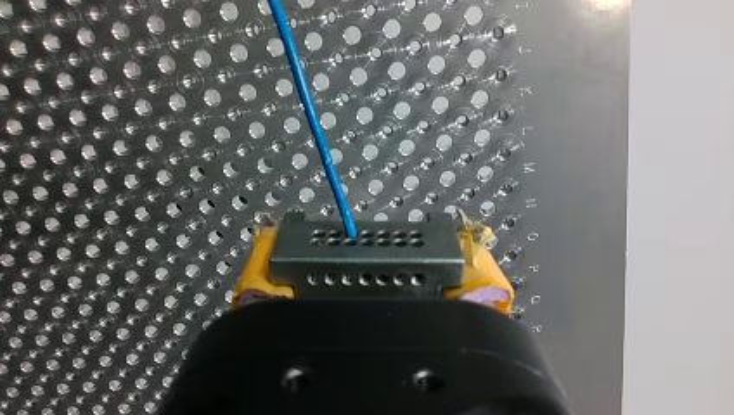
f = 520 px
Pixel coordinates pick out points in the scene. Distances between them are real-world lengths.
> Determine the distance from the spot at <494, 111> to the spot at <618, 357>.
0.187 meters
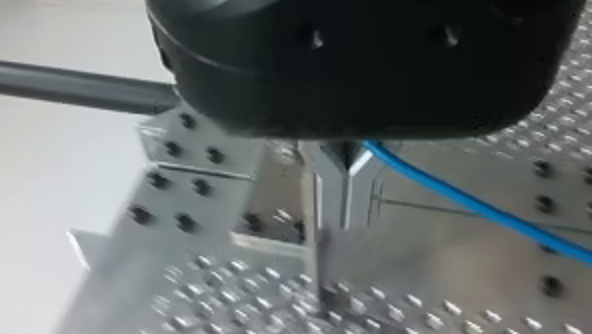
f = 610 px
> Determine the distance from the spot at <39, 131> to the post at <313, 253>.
1.347 meters
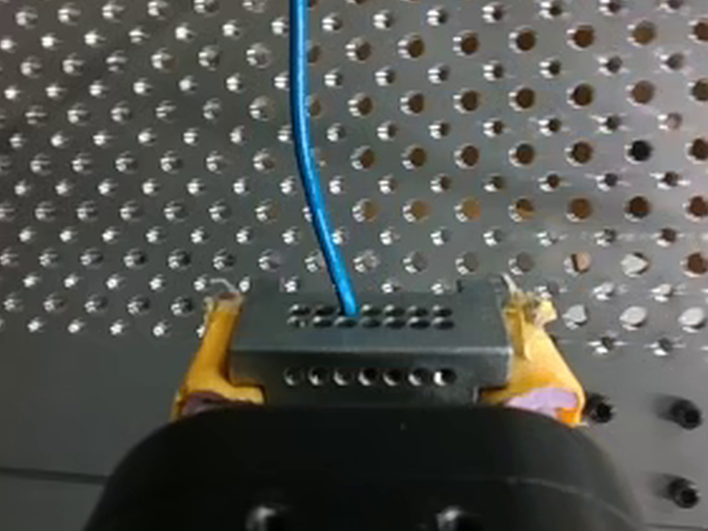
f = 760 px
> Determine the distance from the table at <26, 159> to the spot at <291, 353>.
0.276 meters
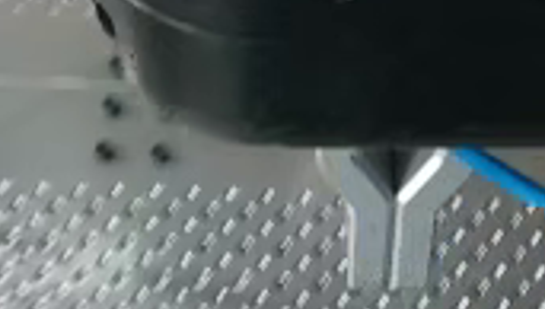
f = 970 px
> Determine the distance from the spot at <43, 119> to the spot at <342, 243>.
0.182 meters
